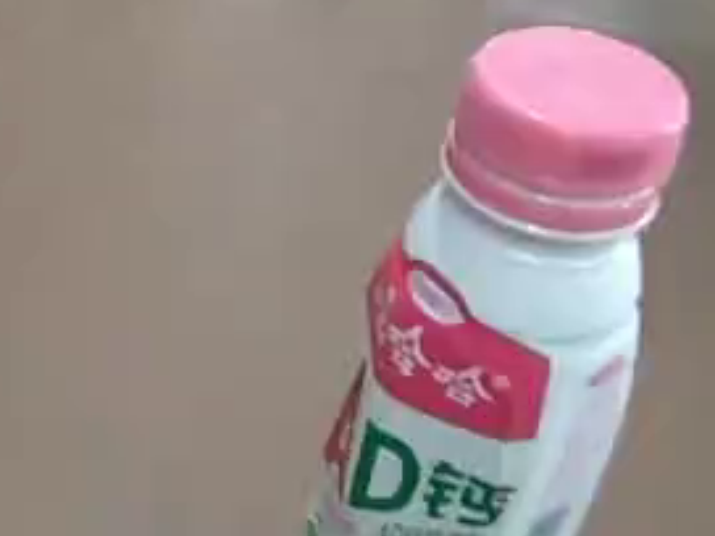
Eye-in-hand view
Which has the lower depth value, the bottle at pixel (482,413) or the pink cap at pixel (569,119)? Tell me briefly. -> the pink cap
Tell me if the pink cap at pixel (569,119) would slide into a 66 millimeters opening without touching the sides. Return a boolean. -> true
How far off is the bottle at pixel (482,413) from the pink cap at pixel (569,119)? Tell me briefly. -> They're about 63 millimeters apart.
